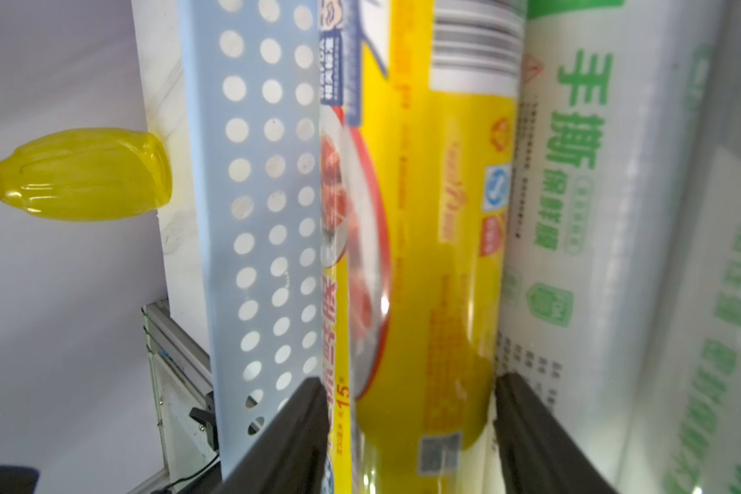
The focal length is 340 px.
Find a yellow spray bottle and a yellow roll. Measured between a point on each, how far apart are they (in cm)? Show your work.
Yellow spray bottle: pixel (79, 174), depth ≈ 31.4 cm
Yellow roll: pixel (443, 247), depth ≈ 7.6 cm
Difference across the image ≈ 31.7 cm
Depth difference = 31.4 − 7.6 = 23.8 cm
Straight-line distance = √(difference across the image² + depth difference²) = √(31.7² + 23.8²) = 39.6 cm
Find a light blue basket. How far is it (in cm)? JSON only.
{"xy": [255, 116], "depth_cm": 14.3}
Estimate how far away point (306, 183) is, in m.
0.17
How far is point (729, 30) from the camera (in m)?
0.07
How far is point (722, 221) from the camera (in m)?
0.07
